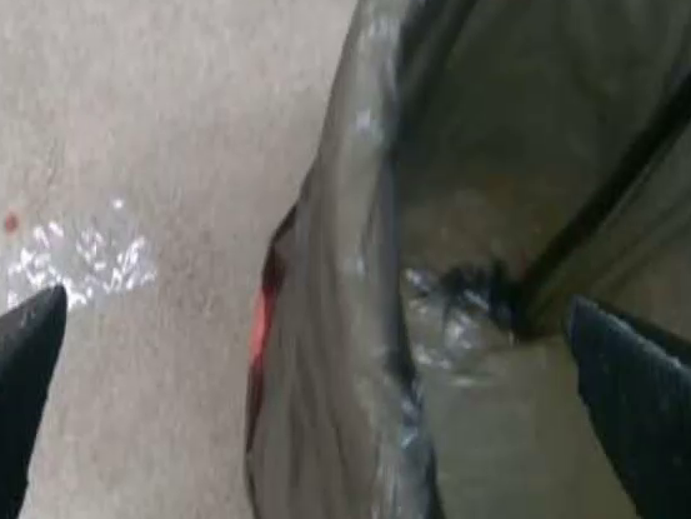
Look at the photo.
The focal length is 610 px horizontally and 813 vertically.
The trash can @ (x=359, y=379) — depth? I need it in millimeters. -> The camera is 109 millimeters from the trash can @ (x=359, y=379).
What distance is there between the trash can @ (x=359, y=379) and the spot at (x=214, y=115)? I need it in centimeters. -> Estimated: 29.5 centimeters.
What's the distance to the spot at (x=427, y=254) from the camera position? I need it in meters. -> Maybe 0.378 meters.
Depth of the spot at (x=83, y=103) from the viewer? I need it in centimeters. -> Looks like 35.0 centimeters.
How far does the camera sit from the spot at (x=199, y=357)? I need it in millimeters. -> Roughly 326 millimeters from the viewpoint.
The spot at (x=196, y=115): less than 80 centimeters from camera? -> Yes
